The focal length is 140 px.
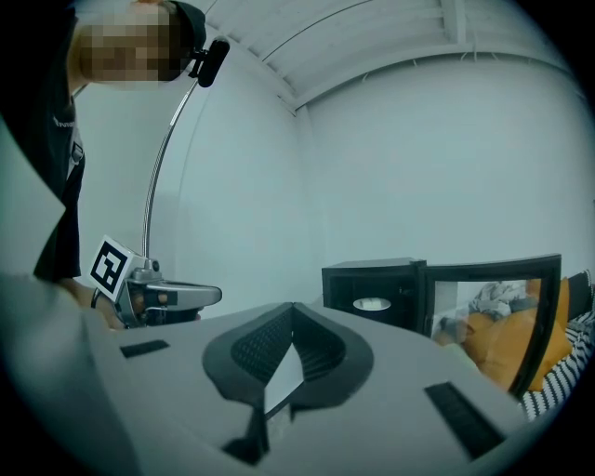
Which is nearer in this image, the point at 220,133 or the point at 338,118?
the point at 220,133

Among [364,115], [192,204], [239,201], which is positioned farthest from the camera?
[364,115]

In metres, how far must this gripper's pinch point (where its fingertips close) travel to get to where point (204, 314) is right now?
0.578

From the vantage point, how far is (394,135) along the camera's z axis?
2.688ft

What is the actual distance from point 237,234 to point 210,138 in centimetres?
53.5

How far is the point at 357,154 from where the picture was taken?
3.300 ft

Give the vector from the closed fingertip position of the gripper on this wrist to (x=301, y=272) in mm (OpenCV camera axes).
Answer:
(40, 223, 915)

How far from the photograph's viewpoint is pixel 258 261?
736 mm

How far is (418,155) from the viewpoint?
72.1cm

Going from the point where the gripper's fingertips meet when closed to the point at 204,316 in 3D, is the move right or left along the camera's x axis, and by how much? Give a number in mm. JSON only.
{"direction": "left", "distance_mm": 368}

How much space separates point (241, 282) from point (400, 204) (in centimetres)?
106.9

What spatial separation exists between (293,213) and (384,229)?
2.180ft

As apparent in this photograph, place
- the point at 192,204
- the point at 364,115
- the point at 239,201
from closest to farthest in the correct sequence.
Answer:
the point at 192,204 < the point at 239,201 < the point at 364,115

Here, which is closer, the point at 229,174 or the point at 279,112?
the point at 229,174

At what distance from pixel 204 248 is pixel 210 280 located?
0.444ft

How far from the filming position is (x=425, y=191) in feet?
2.318

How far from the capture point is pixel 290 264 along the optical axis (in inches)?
36.93

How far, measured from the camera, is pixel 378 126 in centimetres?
89.3

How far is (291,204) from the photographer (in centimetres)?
105.9

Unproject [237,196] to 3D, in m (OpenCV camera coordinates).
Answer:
(-0.314, -0.205, 0.691)

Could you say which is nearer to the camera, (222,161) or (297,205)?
(222,161)

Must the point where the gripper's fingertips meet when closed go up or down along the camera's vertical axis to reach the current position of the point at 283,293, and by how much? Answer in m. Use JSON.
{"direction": "down", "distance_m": 0.307}

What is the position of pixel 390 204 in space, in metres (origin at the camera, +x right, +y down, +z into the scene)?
(0.638, -0.218, 0.853)

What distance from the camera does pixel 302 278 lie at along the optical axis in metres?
1.021

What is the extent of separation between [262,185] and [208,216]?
40.9 centimetres

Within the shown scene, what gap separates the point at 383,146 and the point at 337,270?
1.027 metres

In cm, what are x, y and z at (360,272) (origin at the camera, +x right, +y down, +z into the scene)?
(23.5, 13.9, 48.9)
